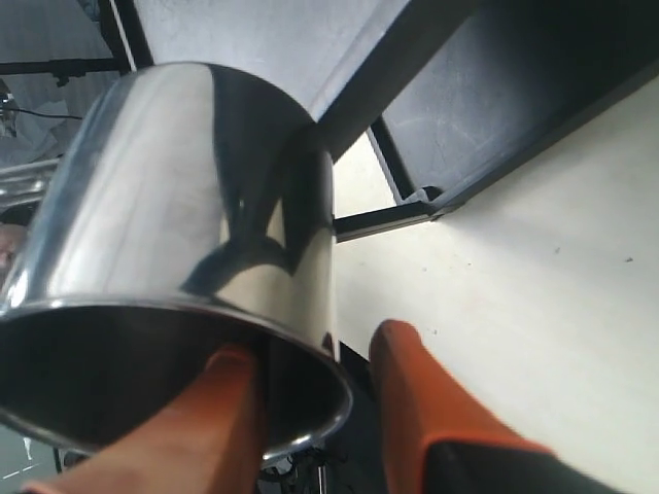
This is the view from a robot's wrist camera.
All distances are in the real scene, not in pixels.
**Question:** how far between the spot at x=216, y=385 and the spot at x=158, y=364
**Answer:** 8.0 cm

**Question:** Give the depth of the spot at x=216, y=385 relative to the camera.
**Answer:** 8.5 cm

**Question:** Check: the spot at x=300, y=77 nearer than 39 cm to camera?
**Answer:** yep

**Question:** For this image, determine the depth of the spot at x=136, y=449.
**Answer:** 6.7 cm

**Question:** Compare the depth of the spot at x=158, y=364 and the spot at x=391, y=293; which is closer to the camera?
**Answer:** the spot at x=158, y=364

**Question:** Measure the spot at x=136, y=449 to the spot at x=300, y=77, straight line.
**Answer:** 13.9 cm

